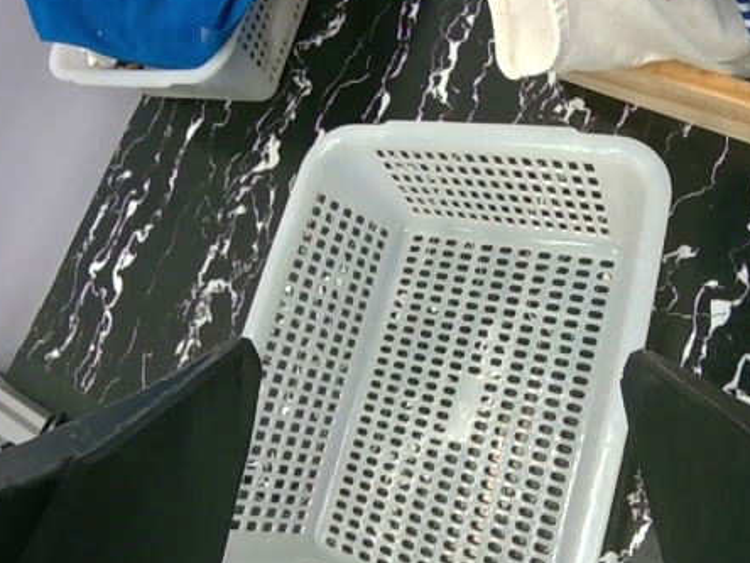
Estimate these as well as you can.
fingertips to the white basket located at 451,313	0.370 metres
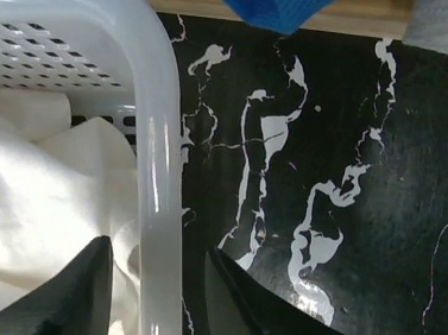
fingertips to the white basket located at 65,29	0.081 metres
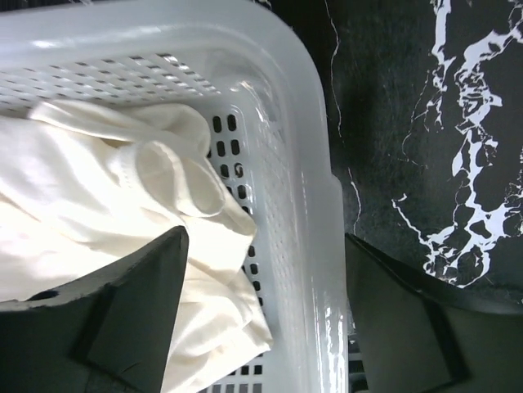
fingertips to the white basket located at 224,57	0.080 metres
